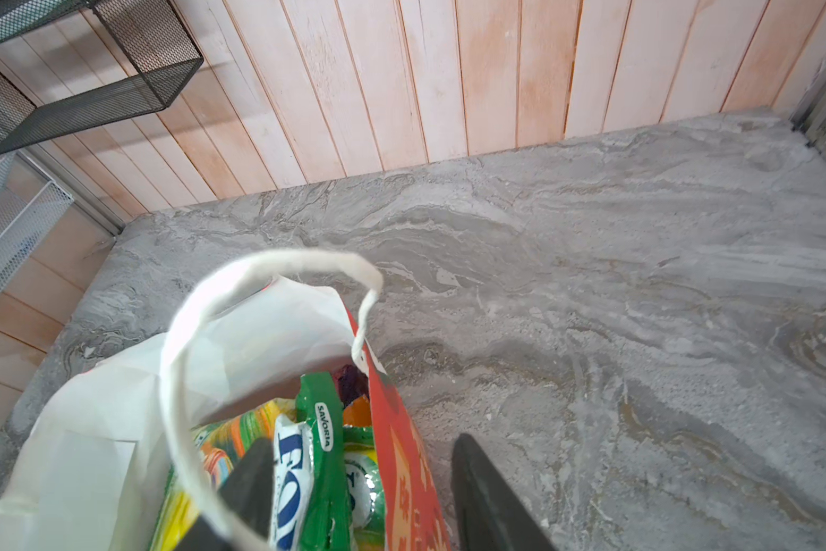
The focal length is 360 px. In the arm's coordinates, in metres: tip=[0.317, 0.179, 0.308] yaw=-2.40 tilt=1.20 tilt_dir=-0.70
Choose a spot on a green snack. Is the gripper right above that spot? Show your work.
Green snack: at (324, 544)
Where the gripper would land: (373, 467)
Offset right in the image ≈ -0.048 m
Offset up in the image ≈ -0.012 m
Image right, in the arm's axes = (cos(yaw), sin(yaw)) = (cos(-2.40), sin(-2.40)) = (-0.737, -0.675)
Image up, in the arm's axes = (-sin(yaw), cos(yaw)) = (0.675, -0.737)
Move = offset right × image right + offset up × image up = -0.048 × (-0.737, -0.675) + (-0.012) × (0.675, -0.737) = (0.027, 0.041) m
Goal = tip + move = (0.317, 0.179) + (0.027, 0.041) = (0.344, 0.220) m
Distance to move = √(0.027² + 0.041²) = 0.049 m
Lined up (within 0.02 m)? 0.049 ≥ 0.02, so no
